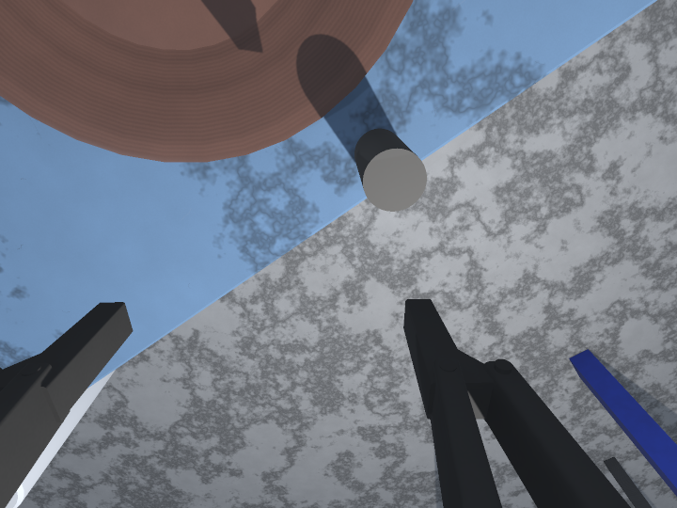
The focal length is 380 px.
gripper cam: up or down to line up with the cylinder @ (389, 170)? Tell me briefly. Answer: The gripper should go up.
If the end effector should aim straight at point (307, 68), what in-plane move is needed? Round it. Tell me briefly. Answer: 1 centimeter to the right and 8 centimeters up.
How far apart are the fingertips and point (395, 133)? Round it. Tell me briefly. Answer: Distance is 14 centimeters.
I need to center on the cylinder @ (389, 170). Shift left or right? Tell me briefly. Answer: Right.
how far is point (282, 64) away from the gripper tips
Round it. Tell me briefly. Answer: Approximately 13 centimeters.
Report the distance the cylinder @ (389, 170) lies ahead of the fingertips along the gripper's heading. Round it. Tell me briefly. Answer: 5 centimeters along the approach axis.
